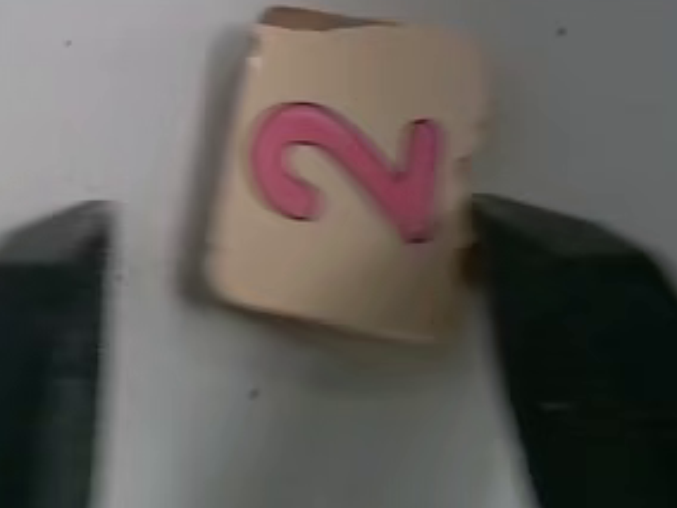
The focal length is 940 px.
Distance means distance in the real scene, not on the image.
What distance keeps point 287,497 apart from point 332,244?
2.6cm

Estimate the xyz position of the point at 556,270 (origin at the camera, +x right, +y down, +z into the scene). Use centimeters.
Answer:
(1.8, 0.1, 8.2)

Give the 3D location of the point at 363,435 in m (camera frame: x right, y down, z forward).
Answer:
(0.002, 0.018, 0.102)

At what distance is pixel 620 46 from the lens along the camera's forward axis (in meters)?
0.117

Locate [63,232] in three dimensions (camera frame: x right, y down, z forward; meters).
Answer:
(-0.027, -0.002, 0.091)

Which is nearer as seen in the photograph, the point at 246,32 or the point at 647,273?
the point at 647,273

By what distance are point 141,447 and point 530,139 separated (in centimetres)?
5.6

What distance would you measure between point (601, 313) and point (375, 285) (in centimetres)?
2.9

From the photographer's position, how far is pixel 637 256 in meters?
0.084

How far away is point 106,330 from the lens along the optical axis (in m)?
0.094

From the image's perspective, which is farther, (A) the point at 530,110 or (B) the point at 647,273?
(A) the point at 530,110

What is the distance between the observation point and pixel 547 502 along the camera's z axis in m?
0.083

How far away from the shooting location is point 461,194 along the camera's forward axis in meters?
0.105

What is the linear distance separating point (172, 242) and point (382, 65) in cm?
3.1

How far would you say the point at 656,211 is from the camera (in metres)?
0.113

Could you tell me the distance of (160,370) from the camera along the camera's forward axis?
0.325 feet

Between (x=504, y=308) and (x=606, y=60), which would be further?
(x=606, y=60)

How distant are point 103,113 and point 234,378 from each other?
3.3 cm

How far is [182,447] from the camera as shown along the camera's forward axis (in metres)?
0.098

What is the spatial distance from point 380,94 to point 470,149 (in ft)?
0.038

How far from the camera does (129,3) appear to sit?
10.7cm
